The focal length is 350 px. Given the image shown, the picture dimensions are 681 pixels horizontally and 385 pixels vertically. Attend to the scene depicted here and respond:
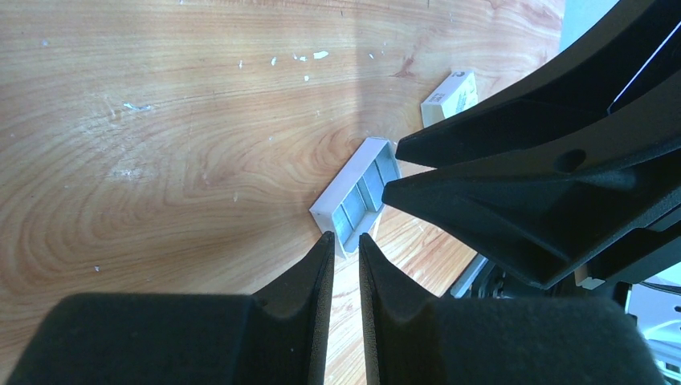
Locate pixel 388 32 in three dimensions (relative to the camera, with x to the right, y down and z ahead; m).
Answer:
(0.022, -0.088, 0.185)

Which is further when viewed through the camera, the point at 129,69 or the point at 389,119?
the point at 389,119

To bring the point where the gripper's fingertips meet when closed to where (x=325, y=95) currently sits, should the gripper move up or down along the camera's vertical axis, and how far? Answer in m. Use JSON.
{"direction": "up", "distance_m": 0.064}

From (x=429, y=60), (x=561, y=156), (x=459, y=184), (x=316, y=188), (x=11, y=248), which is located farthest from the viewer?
(x=429, y=60)

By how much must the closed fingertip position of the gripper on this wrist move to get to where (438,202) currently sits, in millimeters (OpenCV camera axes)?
(40, -16, 0)

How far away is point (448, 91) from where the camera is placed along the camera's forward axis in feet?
0.751

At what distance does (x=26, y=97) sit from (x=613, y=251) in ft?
0.633

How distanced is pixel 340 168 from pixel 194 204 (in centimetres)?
7.7

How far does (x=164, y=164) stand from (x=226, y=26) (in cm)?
5.0

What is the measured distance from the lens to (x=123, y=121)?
9.5 cm

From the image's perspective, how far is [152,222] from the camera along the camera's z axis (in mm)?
106

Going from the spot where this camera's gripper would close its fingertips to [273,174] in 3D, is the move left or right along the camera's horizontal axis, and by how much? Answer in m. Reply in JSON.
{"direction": "left", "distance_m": 0.029}

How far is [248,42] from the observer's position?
0.396ft

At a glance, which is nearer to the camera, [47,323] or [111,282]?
[47,323]

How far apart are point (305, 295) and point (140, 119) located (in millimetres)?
69

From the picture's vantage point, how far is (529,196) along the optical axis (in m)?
0.128

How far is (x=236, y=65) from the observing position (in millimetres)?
119

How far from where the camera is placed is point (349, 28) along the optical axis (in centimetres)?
16.0

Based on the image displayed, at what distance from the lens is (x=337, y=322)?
195 mm

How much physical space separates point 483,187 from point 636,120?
4.9 centimetres

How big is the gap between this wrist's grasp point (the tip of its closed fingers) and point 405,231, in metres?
0.103

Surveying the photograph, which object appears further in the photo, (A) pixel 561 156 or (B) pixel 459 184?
(B) pixel 459 184

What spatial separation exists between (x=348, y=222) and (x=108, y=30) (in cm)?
12.0

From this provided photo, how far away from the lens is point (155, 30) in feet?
0.318

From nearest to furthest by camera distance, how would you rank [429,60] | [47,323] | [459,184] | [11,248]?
1. [47,323]
2. [11,248]
3. [459,184]
4. [429,60]

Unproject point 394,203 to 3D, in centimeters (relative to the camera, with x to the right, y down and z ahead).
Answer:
(2.2, 0.3, 16.0)

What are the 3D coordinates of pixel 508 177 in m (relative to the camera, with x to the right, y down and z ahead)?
(0.056, -0.006, 0.120)
